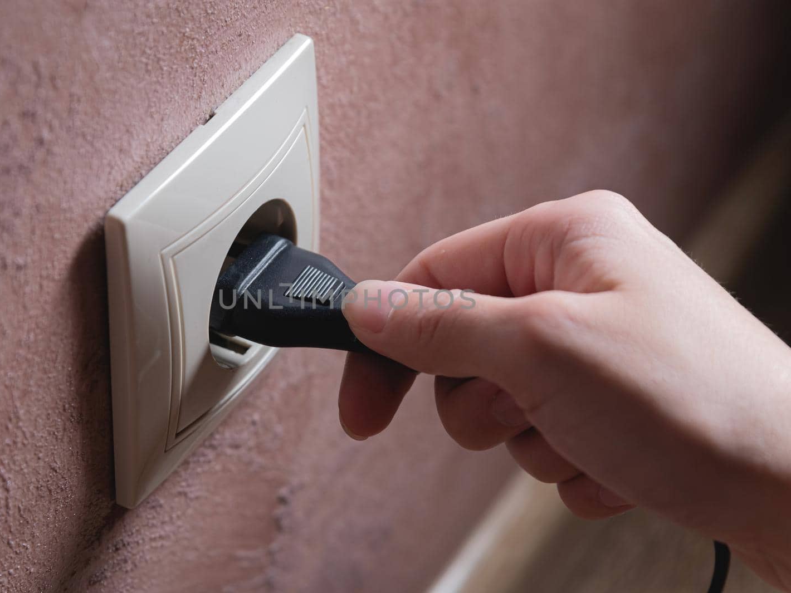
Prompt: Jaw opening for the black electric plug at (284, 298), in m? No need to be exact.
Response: 0.02 meters

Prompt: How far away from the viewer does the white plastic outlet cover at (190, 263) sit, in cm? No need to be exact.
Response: 22 centimeters

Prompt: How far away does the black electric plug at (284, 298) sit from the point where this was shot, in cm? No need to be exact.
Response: 24 centimeters

